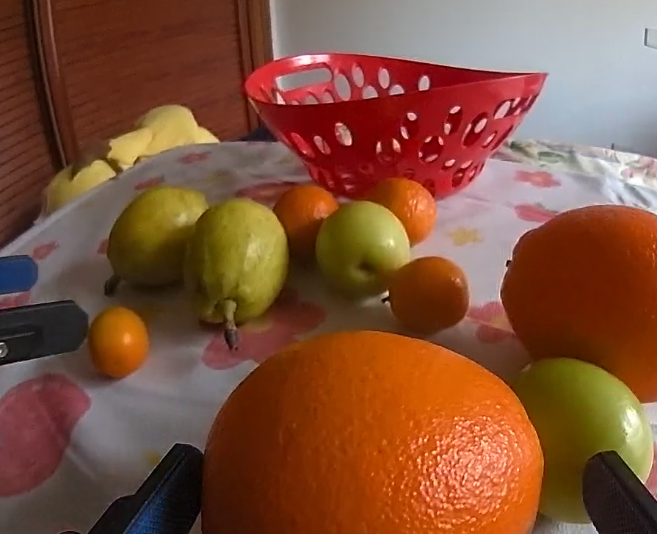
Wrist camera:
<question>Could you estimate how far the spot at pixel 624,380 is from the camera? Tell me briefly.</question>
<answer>The spot at pixel 624,380 lies at roughly 5.0 in from the camera.</answer>
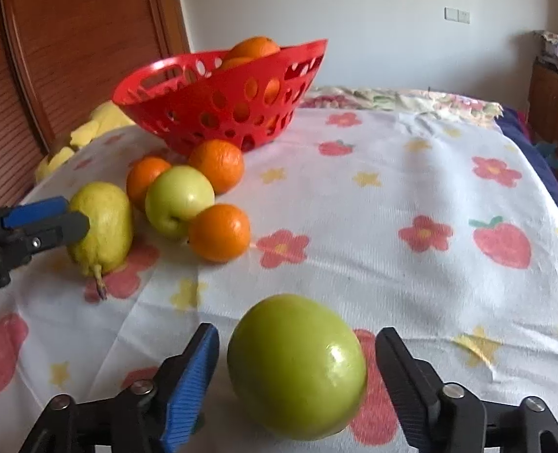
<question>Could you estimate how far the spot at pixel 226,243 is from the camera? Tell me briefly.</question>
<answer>The spot at pixel 226,243 lies at roughly 6.6 in from the camera.</answer>
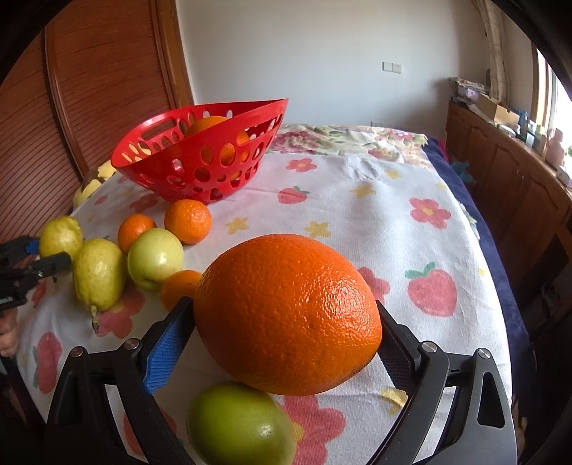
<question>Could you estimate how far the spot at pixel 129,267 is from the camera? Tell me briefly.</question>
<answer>The spot at pixel 129,267 lies at roughly 5.5 in from the camera.</answer>
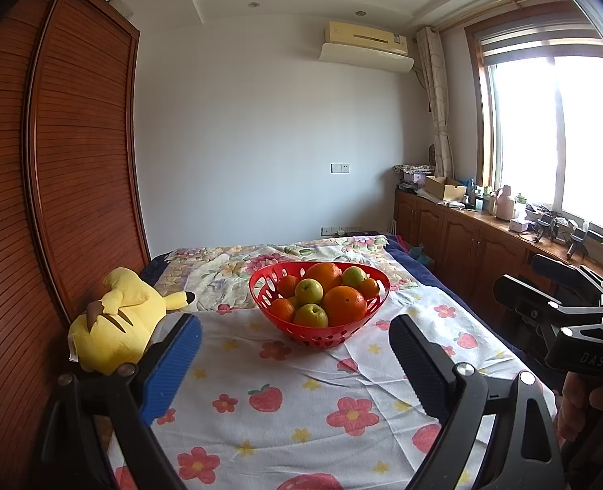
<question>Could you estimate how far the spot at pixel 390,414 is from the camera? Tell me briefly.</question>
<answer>The spot at pixel 390,414 lies at roughly 10.4 in from the camera.</answer>
